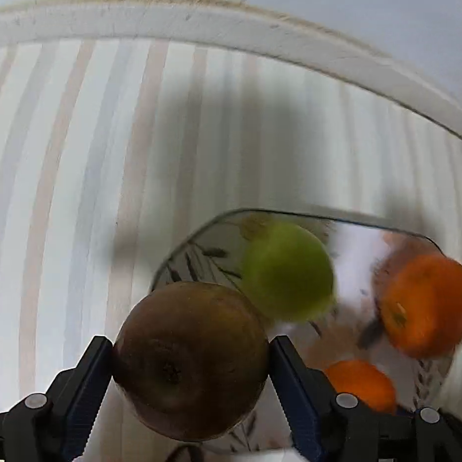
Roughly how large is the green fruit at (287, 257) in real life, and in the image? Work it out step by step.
Physical size: about 5.3 cm
Edges: (286, 320), (289, 223)
Apparent size = sqrt((289 - 286)^2 + (320 - 223)^2) = 97 px
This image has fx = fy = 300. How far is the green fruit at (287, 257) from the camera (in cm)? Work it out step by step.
Depth = focal length * physical size / apparent size = 300 * 5.3 / 97 = 16.4 cm
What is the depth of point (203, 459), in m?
0.19
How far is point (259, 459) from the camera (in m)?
0.19
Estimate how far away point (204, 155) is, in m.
0.21
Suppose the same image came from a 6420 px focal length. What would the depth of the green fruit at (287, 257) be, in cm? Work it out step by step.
Depth = focal length * physical size / apparent size = 6420 * 5.3 / 97 = 350.8 cm
